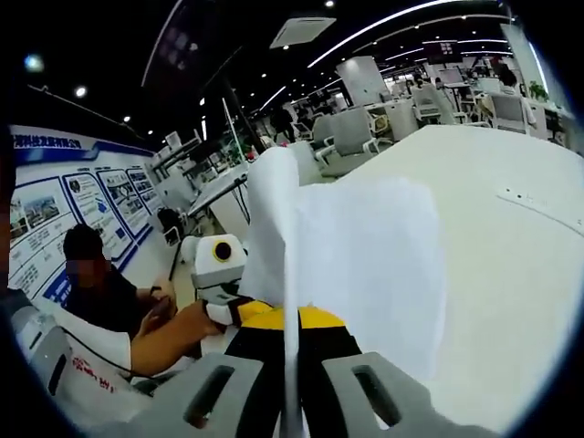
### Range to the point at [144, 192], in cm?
Approximately 282.7 cm.

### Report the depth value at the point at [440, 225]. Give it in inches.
Estimated at 9.5 in.

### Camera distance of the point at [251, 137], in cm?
Close to 66.9 cm.

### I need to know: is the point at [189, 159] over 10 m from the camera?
No

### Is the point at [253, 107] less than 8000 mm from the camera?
Yes

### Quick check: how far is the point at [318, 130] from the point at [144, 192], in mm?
approx 3300 mm

